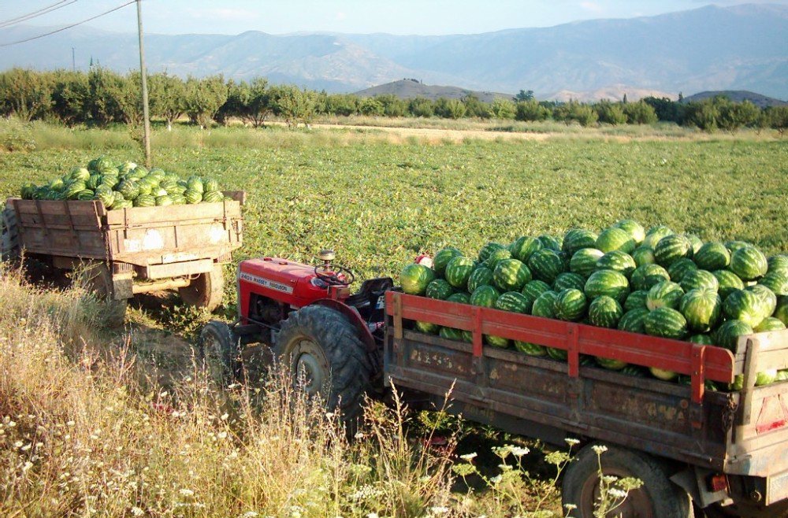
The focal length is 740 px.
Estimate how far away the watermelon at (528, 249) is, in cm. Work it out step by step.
Opposite edges: (513, 258), (536, 237)
Actual span: about 24.4 cm
Span in pixels = sqrt((536 - 513)^2 + (258 - 237)^2) = 31 px
Depth = focal length * actual span / span in pixels = 740 * 24.4 / 31 = 582.5 cm
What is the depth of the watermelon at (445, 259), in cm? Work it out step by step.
Opposite edges: (435, 274), (459, 250)
Actual span: about 28.1 cm
Span in pixels = sqrt((459 - 435)^2 + (274 - 250)^2) = 34 px
Depth = focal length * actual span / span in pixels = 740 * 28.1 / 34 = 611.6 cm
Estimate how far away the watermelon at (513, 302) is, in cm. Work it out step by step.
Opposite edges: (496, 300), (531, 306)
Actual span: about 25.4 cm
Span in pixels = sqrt((531 - 496)^2 + (306 - 300)^2) = 36 px
Depth = focal length * actual span / span in pixels = 740 * 25.4 / 36 = 522.1 cm
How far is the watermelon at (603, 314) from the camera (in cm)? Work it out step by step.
Opposite edges: (588, 312), (623, 312)
Actual span: about 22.5 cm
Span in pixels = 623 - 588 = 35 px
Depth = focal length * actual span / span in pixels = 740 * 22.5 / 35 = 475.7 cm
